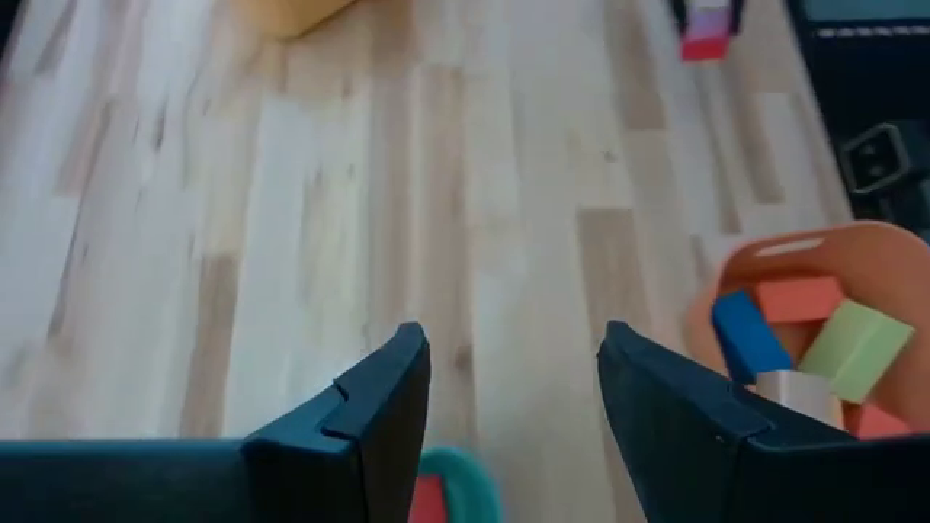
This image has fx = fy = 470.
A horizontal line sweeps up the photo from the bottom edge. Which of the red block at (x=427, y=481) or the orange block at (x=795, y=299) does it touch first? The red block.
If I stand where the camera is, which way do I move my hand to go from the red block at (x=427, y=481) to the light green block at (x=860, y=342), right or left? Right.
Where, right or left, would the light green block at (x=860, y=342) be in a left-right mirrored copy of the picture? Left.
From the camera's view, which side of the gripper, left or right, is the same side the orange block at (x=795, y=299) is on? Right.
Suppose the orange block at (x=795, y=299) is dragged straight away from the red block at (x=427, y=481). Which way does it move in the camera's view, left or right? Right.
